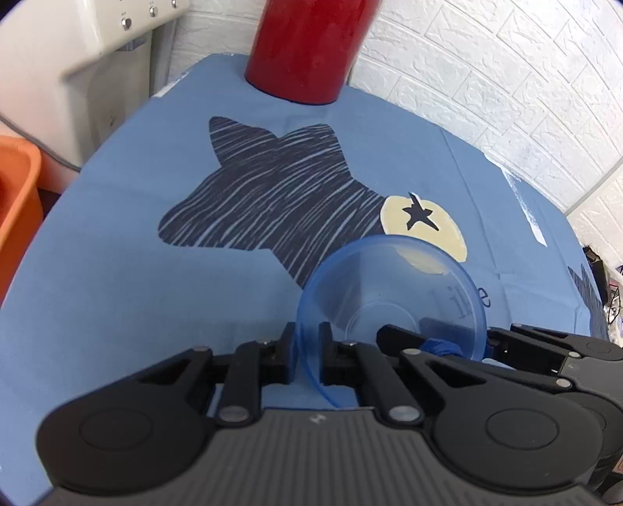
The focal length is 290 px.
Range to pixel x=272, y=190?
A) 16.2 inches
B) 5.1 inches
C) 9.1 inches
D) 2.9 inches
C
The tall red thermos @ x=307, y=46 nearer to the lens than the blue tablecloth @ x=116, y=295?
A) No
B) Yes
A
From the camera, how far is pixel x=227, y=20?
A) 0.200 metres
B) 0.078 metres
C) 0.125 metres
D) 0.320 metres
D
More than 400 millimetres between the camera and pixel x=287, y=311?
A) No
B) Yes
A
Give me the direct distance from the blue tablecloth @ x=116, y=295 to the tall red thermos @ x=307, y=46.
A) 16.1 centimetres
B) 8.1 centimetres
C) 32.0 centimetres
C
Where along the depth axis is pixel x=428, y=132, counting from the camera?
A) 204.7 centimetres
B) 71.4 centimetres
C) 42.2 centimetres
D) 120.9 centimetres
C
